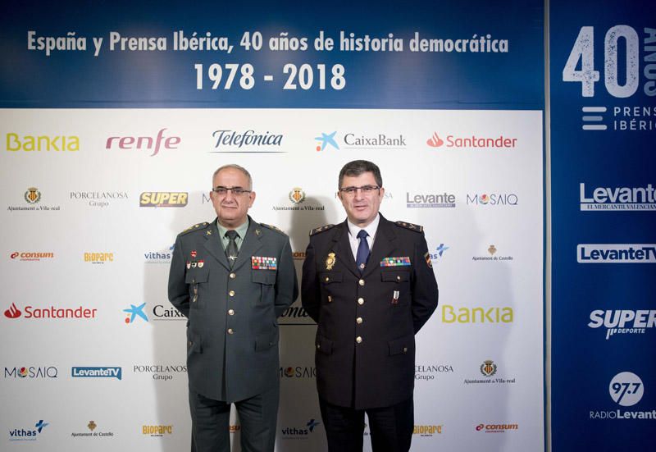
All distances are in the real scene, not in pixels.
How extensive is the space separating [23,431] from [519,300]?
3396mm

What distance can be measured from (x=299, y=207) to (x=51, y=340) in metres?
1.86

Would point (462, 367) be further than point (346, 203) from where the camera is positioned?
Yes

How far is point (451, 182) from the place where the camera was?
2701 millimetres

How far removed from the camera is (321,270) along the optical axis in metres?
2.03

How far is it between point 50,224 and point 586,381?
146 inches

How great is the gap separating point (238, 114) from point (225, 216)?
942 millimetres

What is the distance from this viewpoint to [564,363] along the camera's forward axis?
271 centimetres

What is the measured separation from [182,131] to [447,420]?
2602 millimetres

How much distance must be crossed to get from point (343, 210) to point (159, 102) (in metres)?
1.41

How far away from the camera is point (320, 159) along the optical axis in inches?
106

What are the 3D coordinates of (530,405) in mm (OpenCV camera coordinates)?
(1356, 1200, 2709)

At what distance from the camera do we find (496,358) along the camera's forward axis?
2.70m

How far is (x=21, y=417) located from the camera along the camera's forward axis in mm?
2676

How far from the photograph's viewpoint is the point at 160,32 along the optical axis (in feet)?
8.82

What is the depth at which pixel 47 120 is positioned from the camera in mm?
2686

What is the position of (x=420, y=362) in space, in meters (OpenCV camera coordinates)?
(0.61, 0.91, 2.70)

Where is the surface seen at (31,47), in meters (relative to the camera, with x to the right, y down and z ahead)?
(-1.96, -1.18, 2.69)

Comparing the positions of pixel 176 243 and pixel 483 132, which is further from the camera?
pixel 483 132

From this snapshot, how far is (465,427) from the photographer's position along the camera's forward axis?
8.86 ft

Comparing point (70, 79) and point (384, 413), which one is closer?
point (384, 413)
